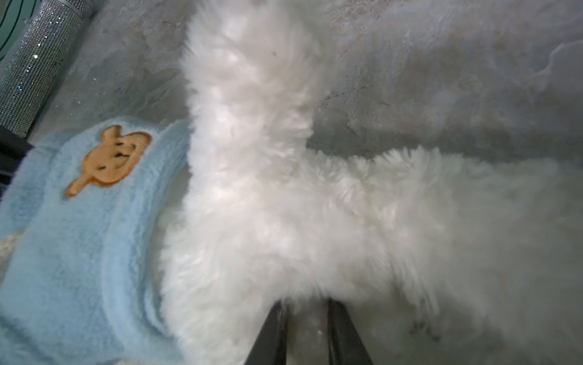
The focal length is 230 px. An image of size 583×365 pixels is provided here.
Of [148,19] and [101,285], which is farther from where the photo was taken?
[148,19]

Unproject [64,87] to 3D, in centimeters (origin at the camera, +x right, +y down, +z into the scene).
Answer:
(-31.0, -12.2, 33.4)

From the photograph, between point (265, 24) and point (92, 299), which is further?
point (92, 299)

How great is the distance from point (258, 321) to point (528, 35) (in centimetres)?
23.2

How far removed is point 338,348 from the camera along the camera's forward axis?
0.068 m

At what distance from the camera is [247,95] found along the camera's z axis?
7.1 centimetres

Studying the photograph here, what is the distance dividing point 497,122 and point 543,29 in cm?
7.1

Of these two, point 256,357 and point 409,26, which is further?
point 409,26

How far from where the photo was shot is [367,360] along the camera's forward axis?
6.1 centimetres

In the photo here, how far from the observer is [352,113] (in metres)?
0.172

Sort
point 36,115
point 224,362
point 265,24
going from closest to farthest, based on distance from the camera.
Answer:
1. point 265,24
2. point 224,362
3. point 36,115

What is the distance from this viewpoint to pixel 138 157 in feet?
0.354

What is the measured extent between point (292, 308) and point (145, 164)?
0.083 meters

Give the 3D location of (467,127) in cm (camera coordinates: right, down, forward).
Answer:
(11.6, -3.4, 14.1)

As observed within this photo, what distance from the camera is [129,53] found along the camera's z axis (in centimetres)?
30.3

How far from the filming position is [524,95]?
13.4 centimetres

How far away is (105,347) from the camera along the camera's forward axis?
10.1 cm

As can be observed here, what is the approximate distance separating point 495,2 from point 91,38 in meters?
0.484

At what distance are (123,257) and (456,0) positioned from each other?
262 millimetres

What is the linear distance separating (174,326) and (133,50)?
331 mm

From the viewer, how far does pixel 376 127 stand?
162mm

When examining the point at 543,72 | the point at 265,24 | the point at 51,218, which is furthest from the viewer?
the point at 543,72

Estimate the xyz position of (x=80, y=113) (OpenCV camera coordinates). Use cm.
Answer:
(-26.2, -8.0, 30.2)
